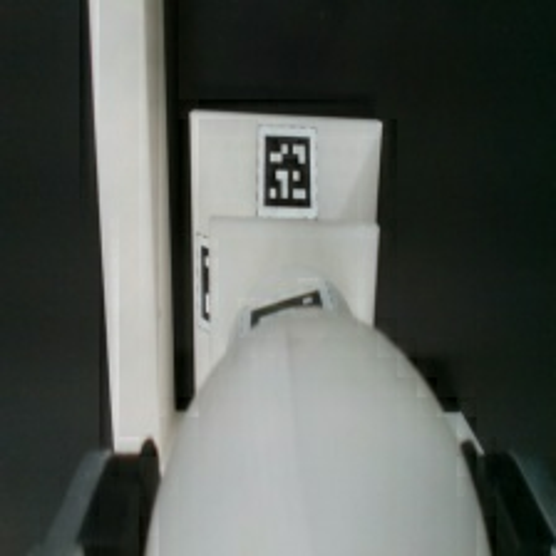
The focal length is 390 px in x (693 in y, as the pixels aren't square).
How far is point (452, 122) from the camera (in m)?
0.189
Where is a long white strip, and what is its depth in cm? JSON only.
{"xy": [132, 199], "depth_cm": 16.0}
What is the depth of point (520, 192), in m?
0.196
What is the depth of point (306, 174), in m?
0.172
